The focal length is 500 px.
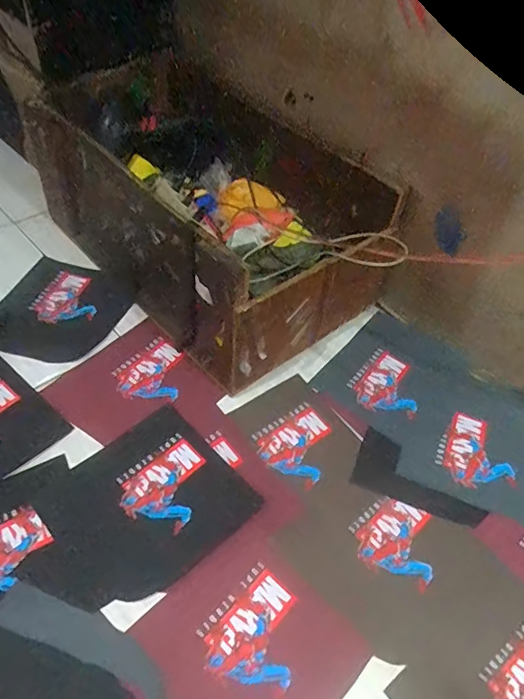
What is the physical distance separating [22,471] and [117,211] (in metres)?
0.426

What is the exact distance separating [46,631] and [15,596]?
54 millimetres

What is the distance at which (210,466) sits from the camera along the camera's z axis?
27.21 inches

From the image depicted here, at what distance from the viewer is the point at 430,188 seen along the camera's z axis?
726mm

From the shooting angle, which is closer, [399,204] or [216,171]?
[399,204]

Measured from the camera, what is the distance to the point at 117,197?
2.626 feet

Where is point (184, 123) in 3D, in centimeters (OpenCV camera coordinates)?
(-14.5, -42.7, 94.7)

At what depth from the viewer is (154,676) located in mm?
517

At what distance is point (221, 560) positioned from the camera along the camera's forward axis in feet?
1.960

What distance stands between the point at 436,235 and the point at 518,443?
331mm

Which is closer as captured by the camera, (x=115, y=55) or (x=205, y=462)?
(x=205, y=462)

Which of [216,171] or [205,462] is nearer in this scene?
[205,462]

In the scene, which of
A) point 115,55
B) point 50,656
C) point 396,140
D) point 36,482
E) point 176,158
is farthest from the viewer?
point 176,158

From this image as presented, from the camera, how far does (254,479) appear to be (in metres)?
0.680

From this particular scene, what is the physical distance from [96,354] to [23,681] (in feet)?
1.440

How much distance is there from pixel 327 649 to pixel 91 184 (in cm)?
76.1

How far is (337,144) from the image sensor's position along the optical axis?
31.82 inches

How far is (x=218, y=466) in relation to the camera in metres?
0.691

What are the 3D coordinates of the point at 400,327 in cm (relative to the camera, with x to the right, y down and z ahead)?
(23.7, -3.8, 86.1)

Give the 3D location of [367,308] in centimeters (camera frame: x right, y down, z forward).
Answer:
(18.5, -7.2, 88.2)

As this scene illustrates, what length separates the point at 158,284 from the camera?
84.1cm

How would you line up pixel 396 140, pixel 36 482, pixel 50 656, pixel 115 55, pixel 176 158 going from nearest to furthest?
1. pixel 50 656
2. pixel 36 482
3. pixel 396 140
4. pixel 115 55
5. pixel 176 158

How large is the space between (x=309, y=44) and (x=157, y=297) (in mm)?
470
